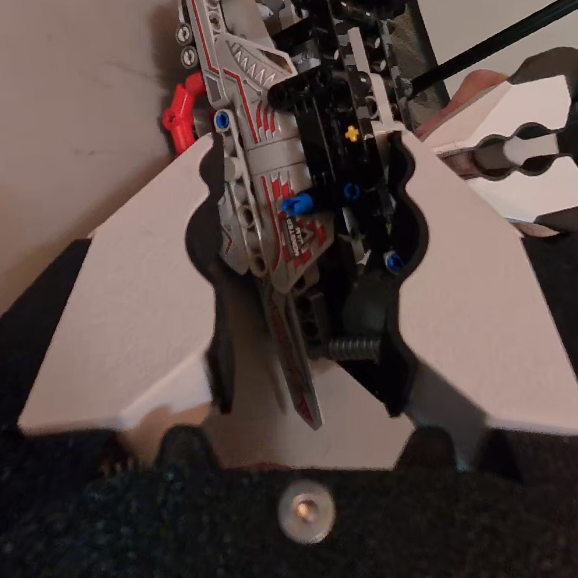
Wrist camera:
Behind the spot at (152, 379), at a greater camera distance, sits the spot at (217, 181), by 0.045 meters.
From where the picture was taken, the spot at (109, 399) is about 0.071 meters away.
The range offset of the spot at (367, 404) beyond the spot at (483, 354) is 0.151 meters.
